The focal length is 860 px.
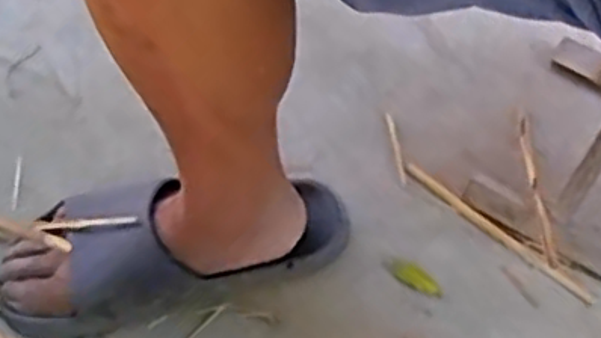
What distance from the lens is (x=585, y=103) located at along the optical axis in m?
0.82

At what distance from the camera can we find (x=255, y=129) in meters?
0.53

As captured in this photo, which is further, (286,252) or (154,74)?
(286,252)

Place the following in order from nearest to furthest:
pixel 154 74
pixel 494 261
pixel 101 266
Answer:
pixel 154 74 → pixel 101 266 → pixel 494 261

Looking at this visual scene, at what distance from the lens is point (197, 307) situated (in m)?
0.67

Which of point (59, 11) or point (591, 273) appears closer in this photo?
point (591, 273)

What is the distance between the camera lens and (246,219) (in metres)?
0.63

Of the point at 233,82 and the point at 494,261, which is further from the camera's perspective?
the point at 494,261

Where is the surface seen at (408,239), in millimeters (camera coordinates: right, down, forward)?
(91, 59, 728)

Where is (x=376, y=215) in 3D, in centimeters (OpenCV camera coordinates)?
(6.6, 4.0, 74.2)

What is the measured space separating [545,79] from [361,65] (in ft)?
0.61

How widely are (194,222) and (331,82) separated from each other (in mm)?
251

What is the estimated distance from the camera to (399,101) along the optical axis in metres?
0.81

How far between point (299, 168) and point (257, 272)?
118mm

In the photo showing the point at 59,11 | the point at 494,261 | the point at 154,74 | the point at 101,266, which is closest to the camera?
the point at 154,74

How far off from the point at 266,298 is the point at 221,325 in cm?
4.1

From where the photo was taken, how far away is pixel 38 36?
80.4 centimetres

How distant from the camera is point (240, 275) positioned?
67.3cm

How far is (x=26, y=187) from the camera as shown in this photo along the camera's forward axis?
0.72 metres

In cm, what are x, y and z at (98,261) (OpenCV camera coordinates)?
(-15.1, 7.0, 63.8)

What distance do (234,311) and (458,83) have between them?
351 millimetres

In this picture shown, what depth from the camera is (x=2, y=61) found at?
79.1cm

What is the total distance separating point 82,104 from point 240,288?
232mm
